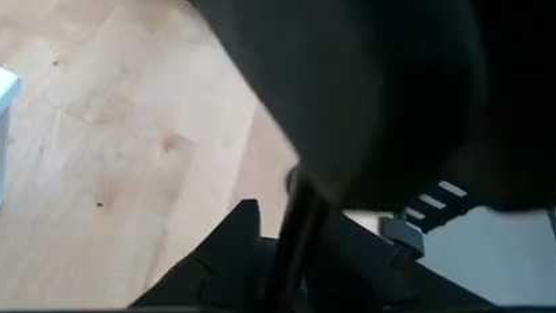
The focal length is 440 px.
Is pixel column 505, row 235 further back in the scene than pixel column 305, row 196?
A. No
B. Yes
B

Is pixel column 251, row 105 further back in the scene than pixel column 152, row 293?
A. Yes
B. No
A

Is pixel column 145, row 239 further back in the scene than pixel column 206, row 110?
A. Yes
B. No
B

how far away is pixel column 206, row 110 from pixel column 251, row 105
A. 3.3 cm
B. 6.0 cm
B

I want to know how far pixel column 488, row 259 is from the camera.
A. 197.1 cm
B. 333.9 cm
A

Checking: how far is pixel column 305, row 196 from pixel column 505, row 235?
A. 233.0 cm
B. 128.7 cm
A

